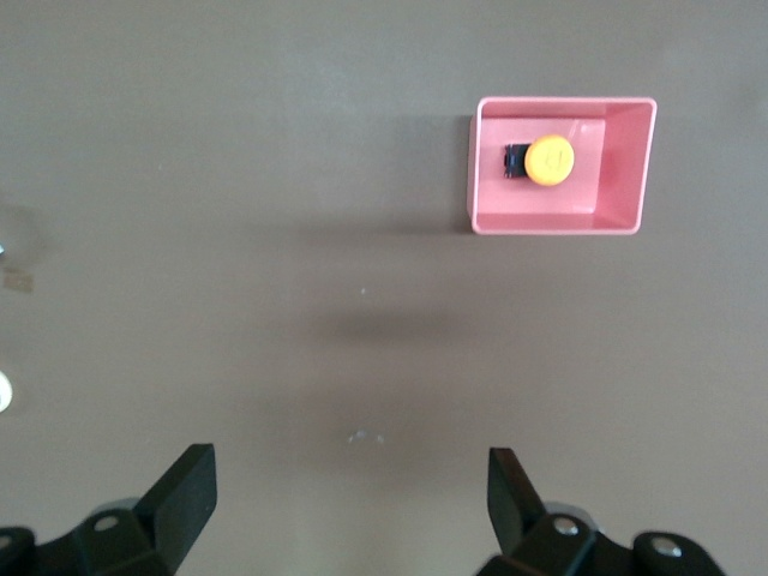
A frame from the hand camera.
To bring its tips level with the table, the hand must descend 0.32 meters.
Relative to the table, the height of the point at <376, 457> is 0.00 meters.
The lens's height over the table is 0.46 meters.
